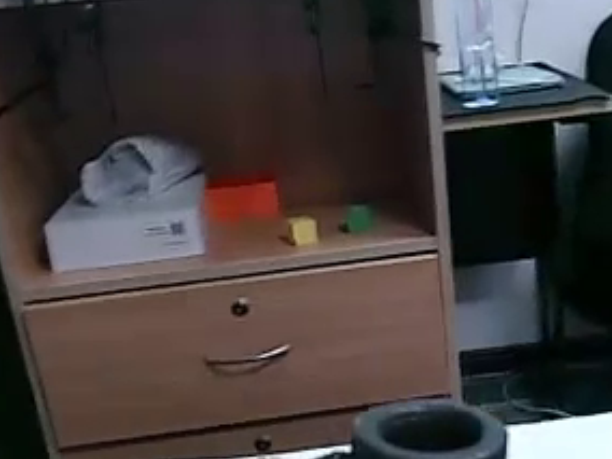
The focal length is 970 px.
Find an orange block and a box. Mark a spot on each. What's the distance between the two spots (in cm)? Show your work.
Orange block: at (233, 201), depth ≈ 111.1 cm
Box: at (158, 229), depth ≈ 100.7 cm
Difference across the image ≈ 7.1 cm
Depth difference = 111.1 − 100.7 = 10.4 cm
Total distance = √(difference across the image² + depth difference²) = √(7.1² + 10.4²) = 12.6 cm
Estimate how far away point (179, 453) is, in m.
1.02
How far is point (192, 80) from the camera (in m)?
1.12
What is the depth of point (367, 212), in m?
1.07
